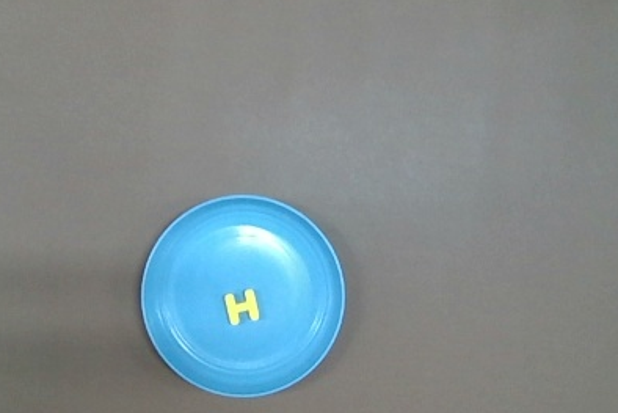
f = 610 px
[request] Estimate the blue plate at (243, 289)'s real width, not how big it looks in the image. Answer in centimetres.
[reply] 19.7 centimetres wide.
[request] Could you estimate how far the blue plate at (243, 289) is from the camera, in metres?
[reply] Roughly 0.606 metres.
